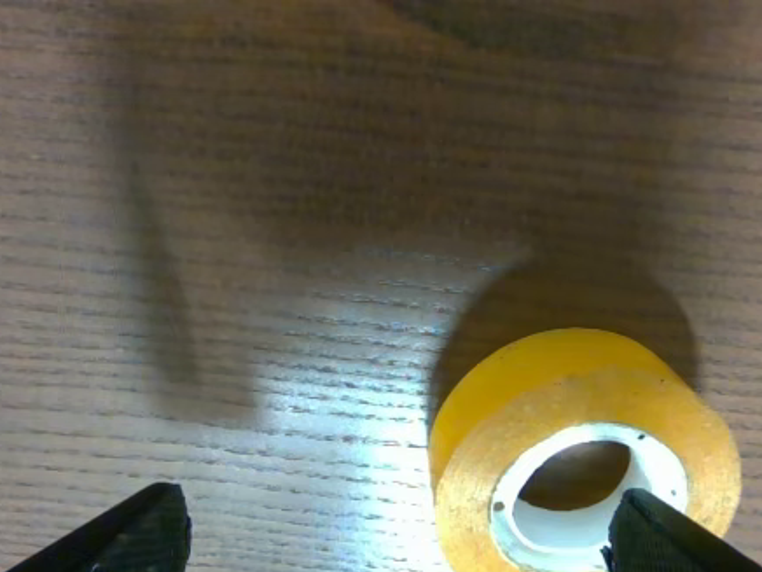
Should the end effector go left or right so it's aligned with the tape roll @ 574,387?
Right.
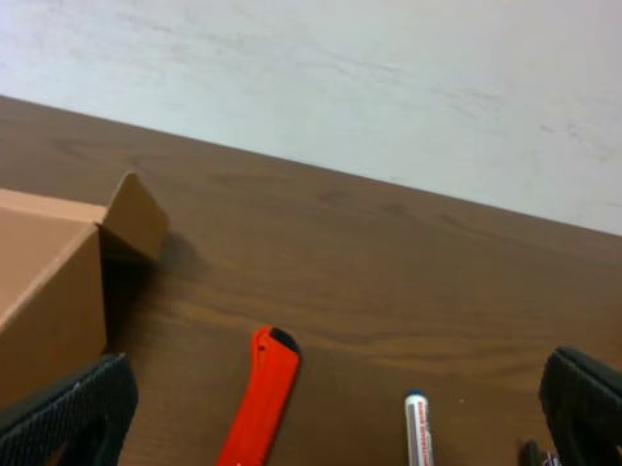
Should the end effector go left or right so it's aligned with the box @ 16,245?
Left.
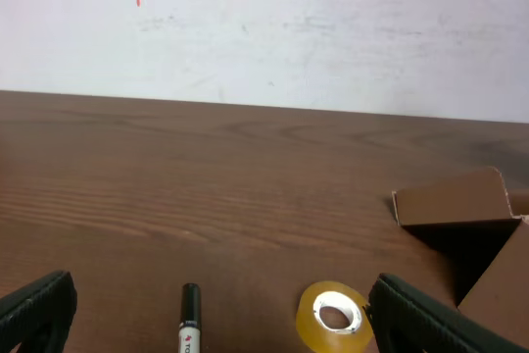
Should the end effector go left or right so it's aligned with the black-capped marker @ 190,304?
Left.
